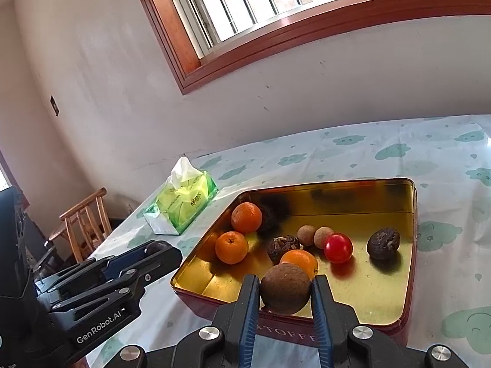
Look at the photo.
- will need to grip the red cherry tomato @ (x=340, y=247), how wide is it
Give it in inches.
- Roughly 1.1 in.
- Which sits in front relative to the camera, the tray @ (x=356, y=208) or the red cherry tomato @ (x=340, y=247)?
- That's the red cherry tomato.
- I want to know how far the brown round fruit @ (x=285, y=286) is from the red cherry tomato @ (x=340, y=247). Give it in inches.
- approx 6.1 in
